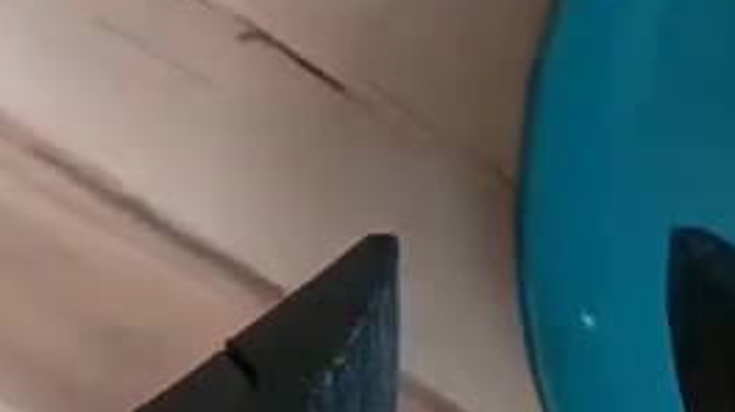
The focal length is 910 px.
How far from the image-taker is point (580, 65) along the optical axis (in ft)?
0.42

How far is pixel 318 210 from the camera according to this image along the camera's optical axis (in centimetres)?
14.5

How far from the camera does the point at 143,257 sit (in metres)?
0.15

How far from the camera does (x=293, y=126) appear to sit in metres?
0.14

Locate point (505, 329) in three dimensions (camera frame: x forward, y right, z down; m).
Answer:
(0.153, 0.024, 0.021)

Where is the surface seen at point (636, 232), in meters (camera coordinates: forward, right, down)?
(0.138, 0.042, 0.004)

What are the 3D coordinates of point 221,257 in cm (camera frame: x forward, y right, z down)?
(14.9, -2.3, 0.8)

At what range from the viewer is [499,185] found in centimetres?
14.3

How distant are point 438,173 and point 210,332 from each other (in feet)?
0.15

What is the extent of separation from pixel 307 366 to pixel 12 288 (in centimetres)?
9.5

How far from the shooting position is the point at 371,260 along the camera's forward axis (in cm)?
9.5

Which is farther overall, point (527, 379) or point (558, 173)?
point (527, 379)

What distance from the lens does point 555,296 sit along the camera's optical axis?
140 mm

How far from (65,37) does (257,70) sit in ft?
0.09

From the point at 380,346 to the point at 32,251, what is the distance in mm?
81

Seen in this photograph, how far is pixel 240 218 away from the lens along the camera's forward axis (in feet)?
0.48

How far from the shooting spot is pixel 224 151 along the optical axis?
5.57 inches

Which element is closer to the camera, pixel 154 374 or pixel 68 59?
pixel 68 59

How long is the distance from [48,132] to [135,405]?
50 mm

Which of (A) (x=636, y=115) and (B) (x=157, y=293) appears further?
(B) (x=157, y=293)
